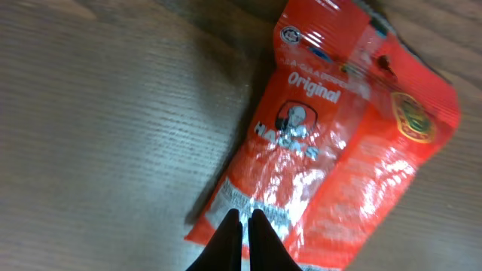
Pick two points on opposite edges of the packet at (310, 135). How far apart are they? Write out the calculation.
Actual size ≈ 8.7 cm
Endpoints: (256, 112), (411, 178)
Size in the image = √((411 − 256)² + (178 − 112)²) = 168 px
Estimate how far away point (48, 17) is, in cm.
12.1
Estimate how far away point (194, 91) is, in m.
0.138
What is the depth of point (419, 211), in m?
0.178
